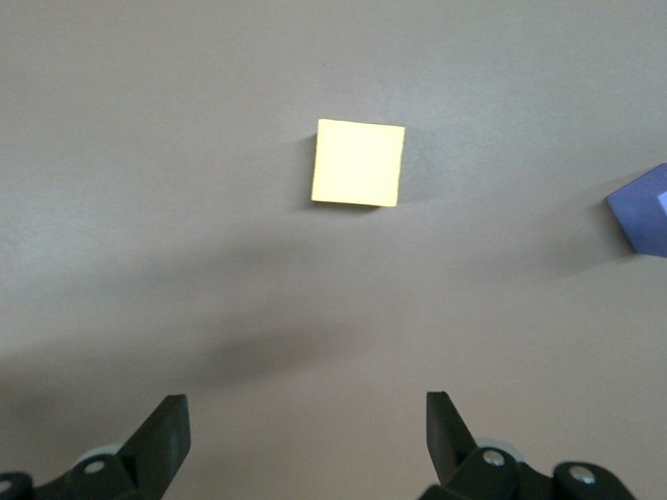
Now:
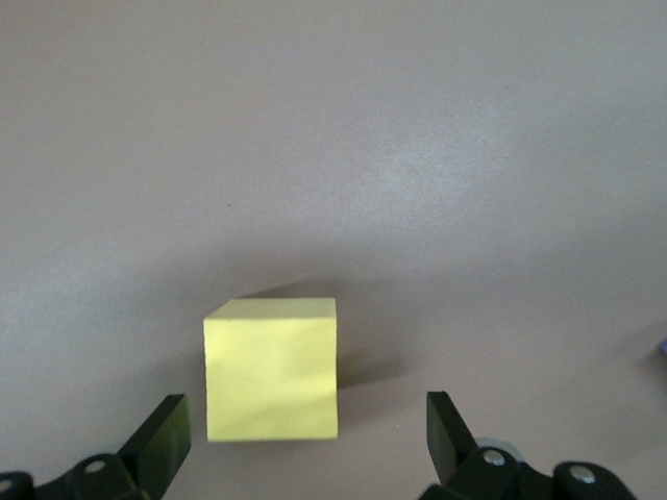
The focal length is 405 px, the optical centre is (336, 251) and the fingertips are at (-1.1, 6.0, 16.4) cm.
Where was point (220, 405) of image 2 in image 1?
[322, 175]
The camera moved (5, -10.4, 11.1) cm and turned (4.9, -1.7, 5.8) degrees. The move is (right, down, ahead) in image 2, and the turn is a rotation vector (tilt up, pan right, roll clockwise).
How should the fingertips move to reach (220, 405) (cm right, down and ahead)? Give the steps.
In image 1: (322, 175)
Lens distortion: small
With the camera's turn undone = (322, 175) rotated by (-4.9, 1.7, -5.8) degrees = (328, 212)
Shift in y = 212 - 405 = -193 px
Pixels from centre = 212 - 251 = -39 px
Depth = (focal length * move down - pixels from centre * move ahead) / shift = (405 * (-10.4) - (-39) * 11.1) / (-193) = (-4212 - (-432.9)) / (-193) = -3779.1 / (-193) = 19.6 cm
Right of the camera = (x - centre x) * depth / focal length = (220 - 336) * 19.6 / 405 = -5.6 cm
Down from the camera = (y - centre y) * depth / focal length = (405 - 251) * 19.6 / 405 = 7.5 cm
Offset = (right, down, depth) - fingertips = (-5.6, 7.5, 19.6) - (-1.1, 6.0, 16.4) = (-4.5, 1.5, 3.2) cm
Between the fingers? no
